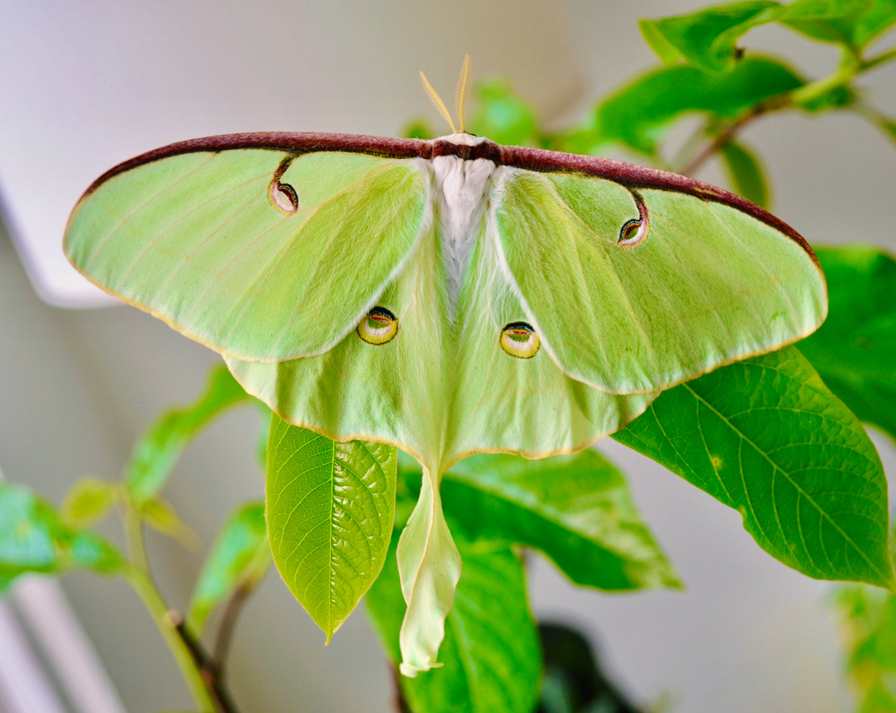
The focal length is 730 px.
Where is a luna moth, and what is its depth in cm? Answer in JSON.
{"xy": [446, 293], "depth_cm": 8.8}
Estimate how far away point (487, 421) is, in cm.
8.4
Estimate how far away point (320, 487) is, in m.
0.088
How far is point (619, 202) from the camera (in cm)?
8.3
